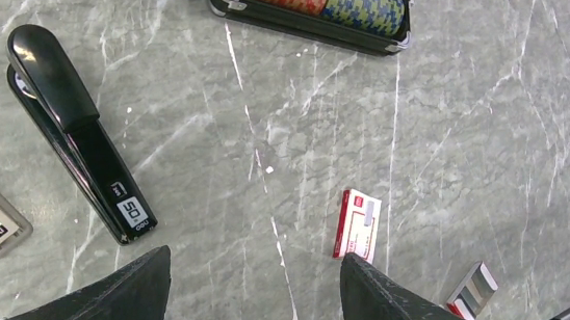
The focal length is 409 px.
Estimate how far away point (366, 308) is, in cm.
10.7
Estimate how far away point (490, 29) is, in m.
0.532
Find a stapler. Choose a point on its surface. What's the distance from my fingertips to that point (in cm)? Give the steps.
Where the fingertips would meet: at (255, 258), depth ≈ 14.9 cm
Stapler: at (75, 129), depth ≈ 24.9 cm
Ahead = object depth - fingertip depth = 24.9 - 14.9 = 10.0 cm
Right of the fingertips ≈ -11.5 cm
Down from the fingertips ≈ -6.7 cm
Distance = √(ahead² + right² + down²) = √(10.0² + (-11.5)² + (-6.7)²) = 16.6 cm
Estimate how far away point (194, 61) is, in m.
0.348
